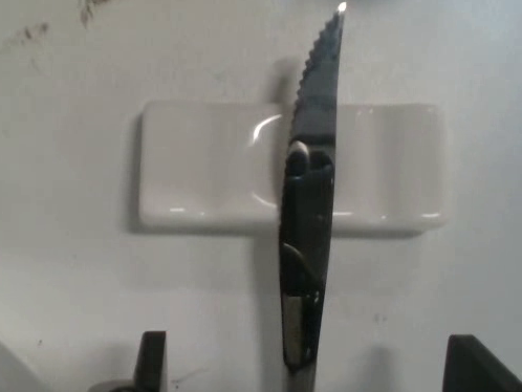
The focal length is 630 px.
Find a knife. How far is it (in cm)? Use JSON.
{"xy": [306, 211], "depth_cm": 20.2}
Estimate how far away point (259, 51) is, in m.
0.217
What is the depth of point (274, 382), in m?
0.216
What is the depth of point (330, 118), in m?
0.202
